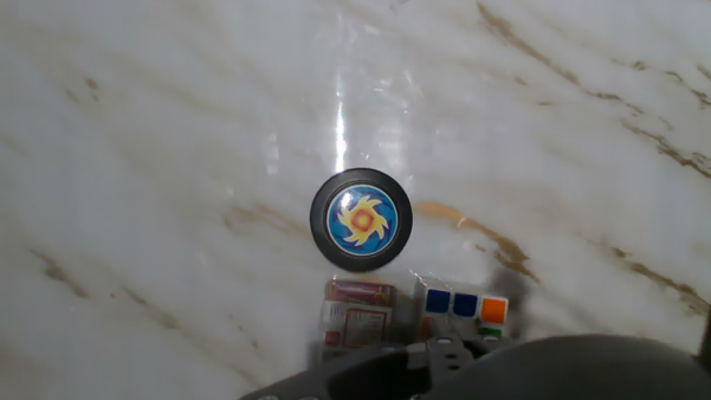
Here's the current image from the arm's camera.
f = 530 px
- Estimate the distance between the camera and the box near <357, 311>. If it isn't there, say "not visible".
- 37.7 centimetres
- Distance of the cube near <465, 310> from the lens? If it isn't there, say "not visible".
- 34.8 centimetres
- Depth estimate for the spot at pixel <176, 382>, please.
- 40.1 centimetres
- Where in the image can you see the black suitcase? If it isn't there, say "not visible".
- not visible
- Give a pixel on the puck, and its distance along the optical axis in centimeters. If it isn't there, say "not visible".
- <361, 220>, 37.4 centimetres
- How far is the spot at pixel <73, 255> from me, looking through this camera?
- 40.0 centimetres
